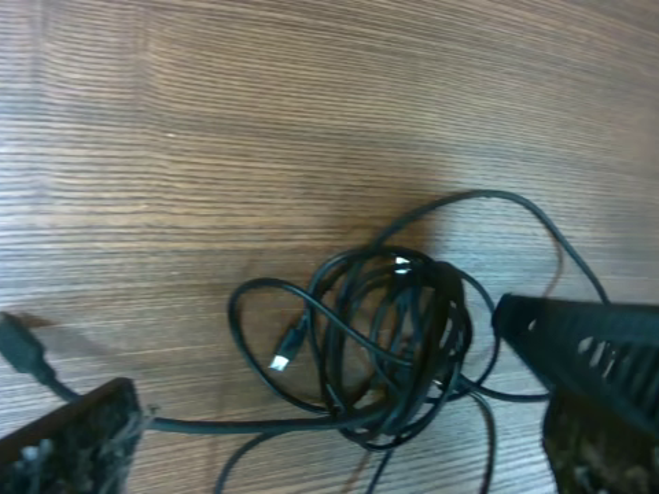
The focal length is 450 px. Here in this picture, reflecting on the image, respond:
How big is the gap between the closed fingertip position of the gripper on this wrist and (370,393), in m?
0.156

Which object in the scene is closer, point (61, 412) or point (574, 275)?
point (61, 412)

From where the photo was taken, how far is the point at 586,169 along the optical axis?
0.286 m

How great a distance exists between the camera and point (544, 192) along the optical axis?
274mm

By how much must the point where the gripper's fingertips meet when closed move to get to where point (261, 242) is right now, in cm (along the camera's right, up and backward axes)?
(-3.5, 3.6, -11.9)

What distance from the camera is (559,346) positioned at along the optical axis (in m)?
0.144

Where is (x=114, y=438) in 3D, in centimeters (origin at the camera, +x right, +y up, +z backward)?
(-4.1, -3.7, -8.6)

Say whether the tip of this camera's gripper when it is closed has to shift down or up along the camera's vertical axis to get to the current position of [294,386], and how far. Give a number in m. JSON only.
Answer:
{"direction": "down", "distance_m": 0.037}

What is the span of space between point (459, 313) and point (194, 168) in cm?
14.9

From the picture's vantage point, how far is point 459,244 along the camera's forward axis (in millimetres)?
255

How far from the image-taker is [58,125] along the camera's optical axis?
0.596ft

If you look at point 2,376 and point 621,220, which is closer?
point 2,376

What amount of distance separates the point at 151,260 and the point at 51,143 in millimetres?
60

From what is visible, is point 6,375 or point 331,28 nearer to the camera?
point 6,375

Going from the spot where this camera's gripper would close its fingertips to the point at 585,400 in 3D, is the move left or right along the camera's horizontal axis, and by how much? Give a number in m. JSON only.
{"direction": "right", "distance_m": 0.045}

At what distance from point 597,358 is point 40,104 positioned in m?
0.225

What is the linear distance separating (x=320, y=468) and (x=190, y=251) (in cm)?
13.4

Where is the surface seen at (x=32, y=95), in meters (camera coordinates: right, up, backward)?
(-0.116, 0.059, -0.178)

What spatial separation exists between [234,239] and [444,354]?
4.74 inches

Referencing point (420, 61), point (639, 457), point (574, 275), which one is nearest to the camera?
point (639, 457)

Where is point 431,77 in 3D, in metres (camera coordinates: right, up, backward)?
(0.056, 0.092, -0.239)

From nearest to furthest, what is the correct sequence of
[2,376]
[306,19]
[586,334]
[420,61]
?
[586,334]
[2,376]
[306,19]
[420,61]

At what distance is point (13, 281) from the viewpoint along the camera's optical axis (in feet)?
0.594

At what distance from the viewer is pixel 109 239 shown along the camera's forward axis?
0.192m

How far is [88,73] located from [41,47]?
0.058 feet

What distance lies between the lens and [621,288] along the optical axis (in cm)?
30.9

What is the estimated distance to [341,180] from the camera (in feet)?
0.741
